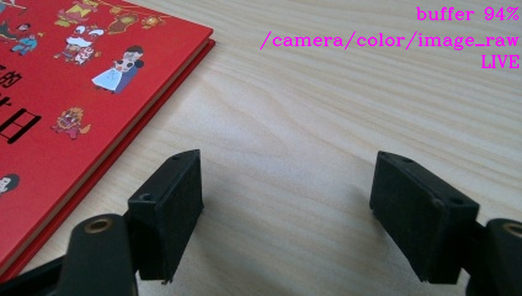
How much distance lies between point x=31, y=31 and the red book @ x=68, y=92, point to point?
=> 5.6 cm
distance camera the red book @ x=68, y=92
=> 12.0 cm
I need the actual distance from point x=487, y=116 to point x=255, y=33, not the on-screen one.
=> 12.7 cm
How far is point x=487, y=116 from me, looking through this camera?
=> 12.8 cm
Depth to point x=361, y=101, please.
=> 13.2 cm
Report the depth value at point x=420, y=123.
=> 12.5 cm
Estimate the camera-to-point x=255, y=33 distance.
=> 15.9 cm
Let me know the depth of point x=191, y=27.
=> 14.4 cm
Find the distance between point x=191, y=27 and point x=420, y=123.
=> 12.6 cm
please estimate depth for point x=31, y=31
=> 14.2 cm
